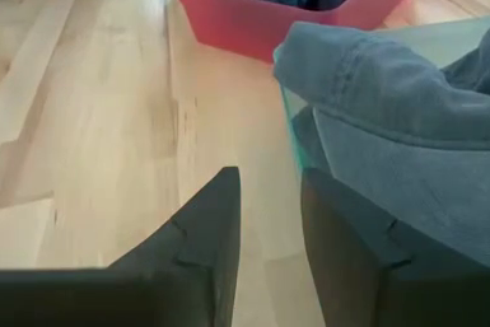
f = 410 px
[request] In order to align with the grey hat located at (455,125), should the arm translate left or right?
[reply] That's right.
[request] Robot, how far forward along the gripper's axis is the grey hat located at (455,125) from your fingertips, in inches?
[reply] Still 2.8 inches.
